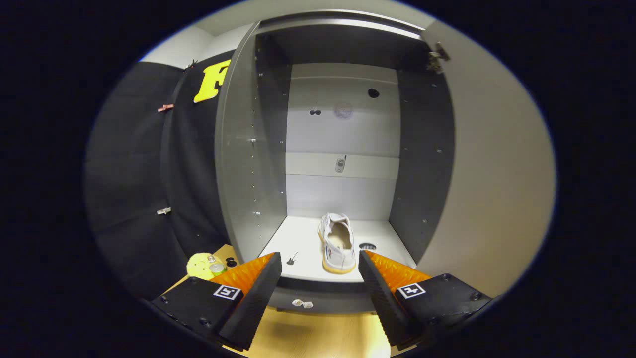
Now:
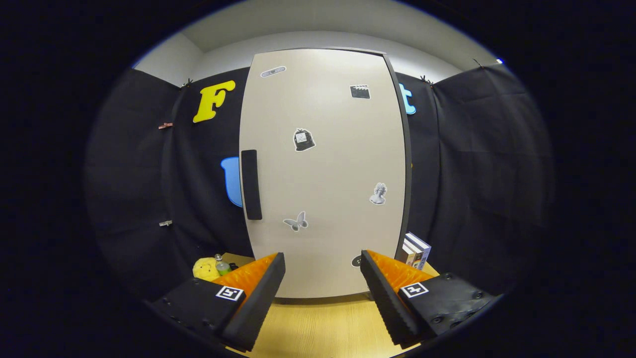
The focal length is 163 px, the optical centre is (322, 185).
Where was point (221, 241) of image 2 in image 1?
[219, 230]
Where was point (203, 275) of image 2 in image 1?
[198, 273]
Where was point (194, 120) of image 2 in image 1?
[194, 100]
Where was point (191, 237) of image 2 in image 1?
[190, 225]
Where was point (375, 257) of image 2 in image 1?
on the gripper
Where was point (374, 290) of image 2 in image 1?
on the gripper
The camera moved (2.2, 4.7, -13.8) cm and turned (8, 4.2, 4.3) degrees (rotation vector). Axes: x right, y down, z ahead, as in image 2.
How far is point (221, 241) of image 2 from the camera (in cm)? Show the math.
Match in image 1: (219, 230)
Lens distortion: too large to triangulate
Estimated depth ≈ 79.8 cm
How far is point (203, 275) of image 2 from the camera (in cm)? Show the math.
Match in image 1: (198, 273)
Lens distortion: too large to triangulate
Estimated depth ≈ 43.7 cm
